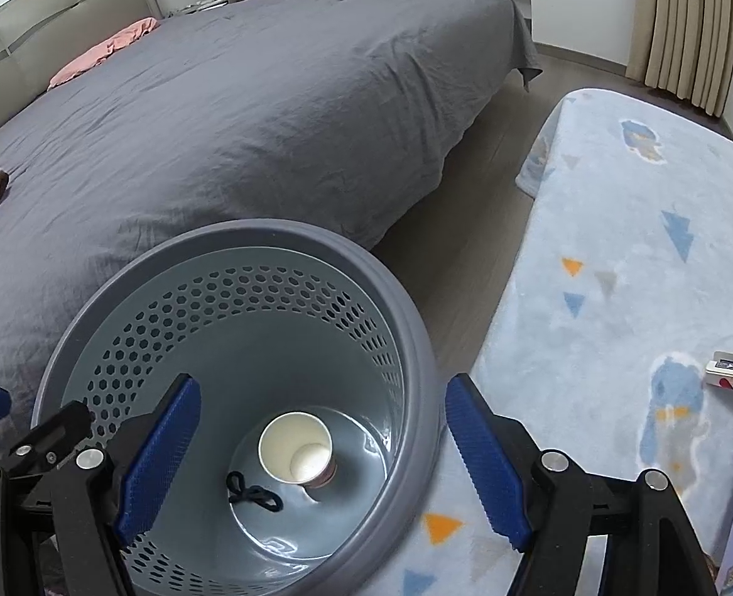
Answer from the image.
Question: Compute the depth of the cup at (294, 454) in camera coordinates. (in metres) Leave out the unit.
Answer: 0.361

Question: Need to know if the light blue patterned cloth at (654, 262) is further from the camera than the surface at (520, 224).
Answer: No

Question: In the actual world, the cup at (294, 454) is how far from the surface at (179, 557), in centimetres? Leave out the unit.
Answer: 16.0

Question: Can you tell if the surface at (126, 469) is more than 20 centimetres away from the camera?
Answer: No

